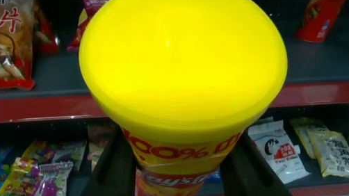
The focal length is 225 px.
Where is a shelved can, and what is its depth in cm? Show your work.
Pixel: (323, 18)
Endpoints: (305, 9), (334, 23)
Apparent size = √((334 - 305)² + (23 - 9)²) = 32 px
Physical size ≈ 6.9 cm
Depth = focal length × physical size / apparent size = 225 × 6.9 / 32 = 48.5 cm
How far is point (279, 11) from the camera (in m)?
0.615
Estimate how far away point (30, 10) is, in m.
0.452
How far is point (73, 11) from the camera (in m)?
0.567
